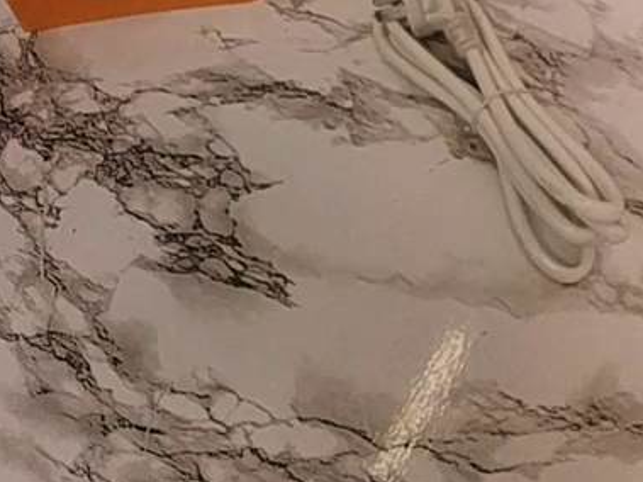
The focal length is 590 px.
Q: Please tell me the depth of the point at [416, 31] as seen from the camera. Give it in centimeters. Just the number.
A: 27
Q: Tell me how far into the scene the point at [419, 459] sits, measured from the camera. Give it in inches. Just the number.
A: 8
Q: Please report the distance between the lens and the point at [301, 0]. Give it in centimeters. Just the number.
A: 31
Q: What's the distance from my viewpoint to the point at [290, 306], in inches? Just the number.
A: 9
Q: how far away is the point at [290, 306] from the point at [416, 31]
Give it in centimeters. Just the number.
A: 14
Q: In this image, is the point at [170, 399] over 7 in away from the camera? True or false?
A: true
